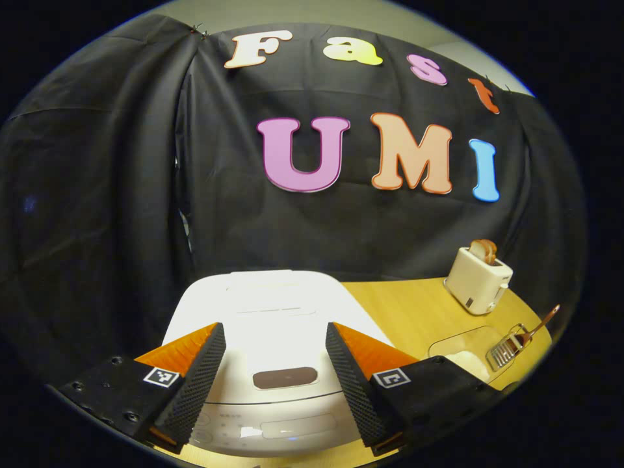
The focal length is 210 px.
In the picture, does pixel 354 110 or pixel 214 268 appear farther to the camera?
pixel 214 268

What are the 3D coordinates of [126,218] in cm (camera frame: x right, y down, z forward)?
(-50.5, -5.2, 40.2)

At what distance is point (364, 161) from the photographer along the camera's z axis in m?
0.62

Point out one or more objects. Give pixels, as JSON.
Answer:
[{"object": "dark oval button", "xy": [285, 377]}, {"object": "toaster", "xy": [478, 279]}, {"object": "white rice cooker", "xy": [265, 312]}]

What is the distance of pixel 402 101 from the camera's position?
529 mm

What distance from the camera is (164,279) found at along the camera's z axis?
543 mm

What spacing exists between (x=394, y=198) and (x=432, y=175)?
0.594ft

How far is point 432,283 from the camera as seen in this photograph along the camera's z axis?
650 millimetres

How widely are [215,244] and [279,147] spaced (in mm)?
431

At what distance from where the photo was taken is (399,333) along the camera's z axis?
0.41 metres

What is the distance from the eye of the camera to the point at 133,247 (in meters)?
0.43

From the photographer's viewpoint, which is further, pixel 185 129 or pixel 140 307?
pixel 185 129

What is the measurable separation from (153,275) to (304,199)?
57.5 centimetres

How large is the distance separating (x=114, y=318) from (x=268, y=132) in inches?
32.08

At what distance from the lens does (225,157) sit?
0.59m

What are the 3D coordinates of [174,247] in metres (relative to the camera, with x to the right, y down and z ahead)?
(-0.458, 0.051, 0.586)

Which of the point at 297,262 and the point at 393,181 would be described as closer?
the point at 393,181

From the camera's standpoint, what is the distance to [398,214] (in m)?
0.68
